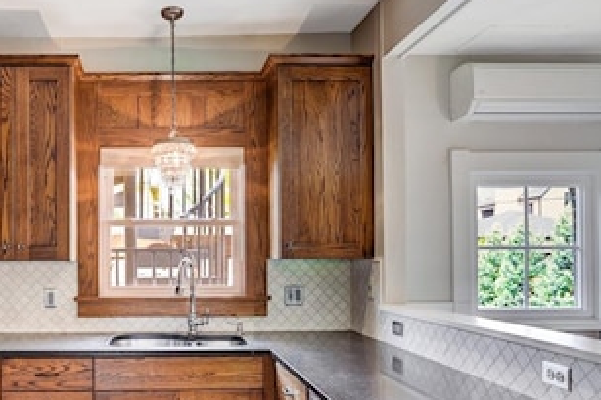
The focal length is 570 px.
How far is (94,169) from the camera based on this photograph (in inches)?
131

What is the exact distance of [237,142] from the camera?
3522mm

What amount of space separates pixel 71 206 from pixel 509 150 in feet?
8.32

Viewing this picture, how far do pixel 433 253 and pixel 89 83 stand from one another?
87.5 inches

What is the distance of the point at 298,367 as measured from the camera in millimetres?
2405

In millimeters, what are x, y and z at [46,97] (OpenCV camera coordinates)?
(-1404, -576, 3035)

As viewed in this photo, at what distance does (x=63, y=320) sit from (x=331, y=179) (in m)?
1.79

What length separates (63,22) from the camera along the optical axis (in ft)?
10.4

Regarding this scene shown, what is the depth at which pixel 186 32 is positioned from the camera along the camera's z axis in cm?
345

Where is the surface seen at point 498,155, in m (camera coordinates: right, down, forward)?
(1.08, -0.23, 3.67)

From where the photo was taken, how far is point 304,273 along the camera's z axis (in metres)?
3.60

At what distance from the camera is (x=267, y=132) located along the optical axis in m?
3.54

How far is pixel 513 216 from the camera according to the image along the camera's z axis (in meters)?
3.76

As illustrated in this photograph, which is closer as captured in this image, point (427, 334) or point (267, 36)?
point (427, 334)

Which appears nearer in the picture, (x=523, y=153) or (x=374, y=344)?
(x=374, y=344)

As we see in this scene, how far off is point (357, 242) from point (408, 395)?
1367 millimetres

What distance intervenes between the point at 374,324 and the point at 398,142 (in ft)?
3.28

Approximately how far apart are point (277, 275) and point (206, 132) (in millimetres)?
970

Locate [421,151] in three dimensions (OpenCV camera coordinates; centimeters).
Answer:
(65, -25, 353)

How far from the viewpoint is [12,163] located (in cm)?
294

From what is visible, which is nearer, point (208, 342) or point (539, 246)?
point (208, 342)
